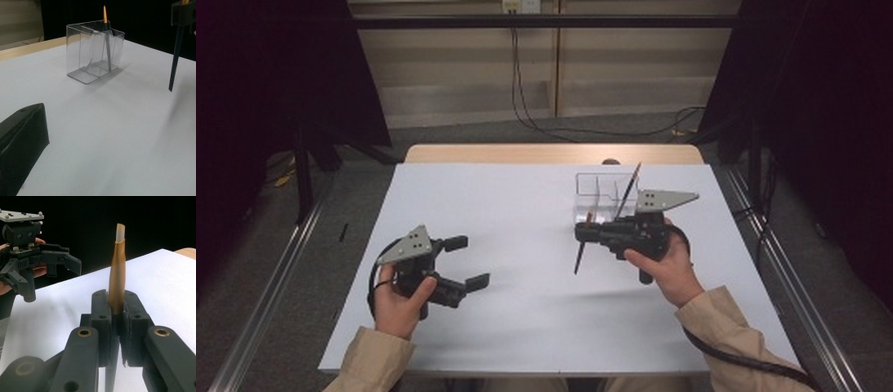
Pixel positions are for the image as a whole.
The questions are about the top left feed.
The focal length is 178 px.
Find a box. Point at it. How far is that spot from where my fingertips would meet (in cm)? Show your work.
Where the fingertips would meet: pixel (128, 110), depth ≈ 11.4 cm
Box: pixel (96, 50), depth ≈ 32.6 cm
Ahead = object depth − fingertip depth = 32.6 − 11.4 = 21.2 cm
Right of the fingertips ≈ -4.2 cm
Down from the fingertips ≈ -9.4 cm
Distance = √(ahead² + right² + down²) = √(21.2² + (-4.2)² + (-9.4)²) = 23.6 cm
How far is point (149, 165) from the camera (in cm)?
21.8
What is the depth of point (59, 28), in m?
1.416
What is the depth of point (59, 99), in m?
0.300
